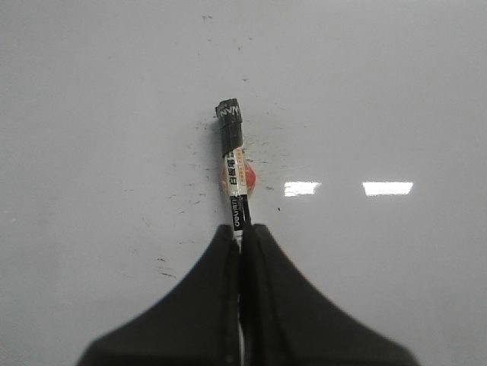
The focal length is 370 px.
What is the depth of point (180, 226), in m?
0.325
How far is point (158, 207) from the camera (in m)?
0.327
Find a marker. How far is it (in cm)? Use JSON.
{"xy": [229, 114], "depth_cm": 30.2}
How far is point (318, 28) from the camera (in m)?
0.341
